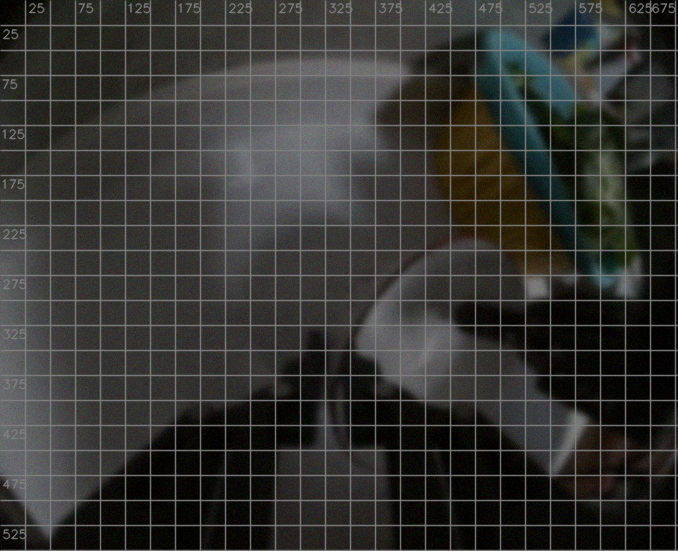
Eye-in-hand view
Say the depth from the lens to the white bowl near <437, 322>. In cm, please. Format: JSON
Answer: {"estimate_cm": 17.1}
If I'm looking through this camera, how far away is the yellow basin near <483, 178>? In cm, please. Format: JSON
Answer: {"estimate_cm": 19.5}
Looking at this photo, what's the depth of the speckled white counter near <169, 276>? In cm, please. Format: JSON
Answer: {"estimate_cm": 16.8}
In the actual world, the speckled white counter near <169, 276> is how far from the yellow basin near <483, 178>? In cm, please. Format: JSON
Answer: {"estimate_cm": 27.2}
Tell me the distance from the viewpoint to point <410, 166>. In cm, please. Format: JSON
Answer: {"estimate_cm": 25.0}
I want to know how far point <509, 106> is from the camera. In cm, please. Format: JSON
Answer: {"estimate_cm": 12.3}
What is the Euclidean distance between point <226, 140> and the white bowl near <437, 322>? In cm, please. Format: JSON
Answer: {"estimate_cm": 22.2}
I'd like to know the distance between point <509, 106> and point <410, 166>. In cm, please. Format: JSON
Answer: {"estimate_cm": 13.4}
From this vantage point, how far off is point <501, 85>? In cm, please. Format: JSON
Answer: {"estimate_cm": 12.3}
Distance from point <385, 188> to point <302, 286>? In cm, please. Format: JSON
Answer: {"estimate_cm": 12.3}
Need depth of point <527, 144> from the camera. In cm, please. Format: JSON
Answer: {"estimate_cm": 11.8}
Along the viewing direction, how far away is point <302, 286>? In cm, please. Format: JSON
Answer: {"estimate_cm": 19.6}
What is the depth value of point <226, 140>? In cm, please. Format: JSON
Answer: {"estimate_cm": 19.1}
